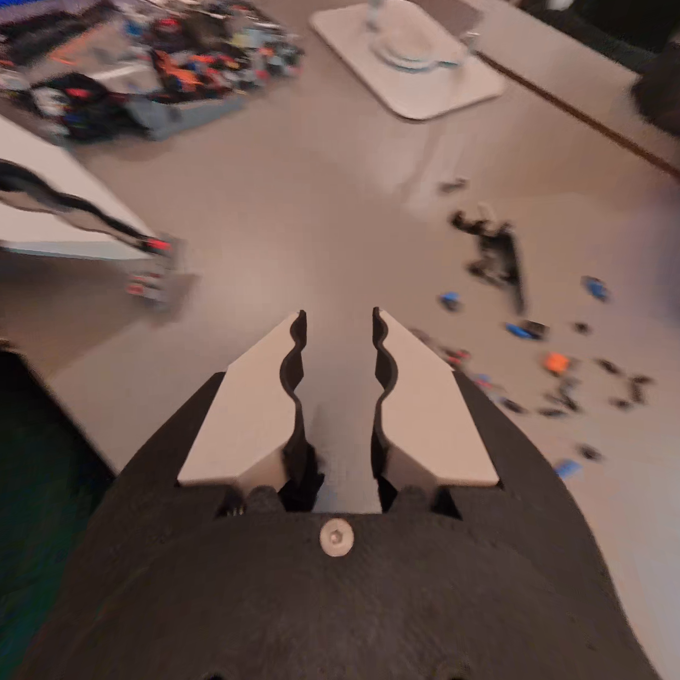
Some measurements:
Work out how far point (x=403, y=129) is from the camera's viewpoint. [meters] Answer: 0.314 m
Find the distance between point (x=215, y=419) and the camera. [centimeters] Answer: 7.5 cm
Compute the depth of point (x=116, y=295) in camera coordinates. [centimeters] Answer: 21.0 cm
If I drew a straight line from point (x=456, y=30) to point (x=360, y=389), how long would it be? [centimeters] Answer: 53.2 cm
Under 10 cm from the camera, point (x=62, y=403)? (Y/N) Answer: N
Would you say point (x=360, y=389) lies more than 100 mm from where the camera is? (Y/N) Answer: Y
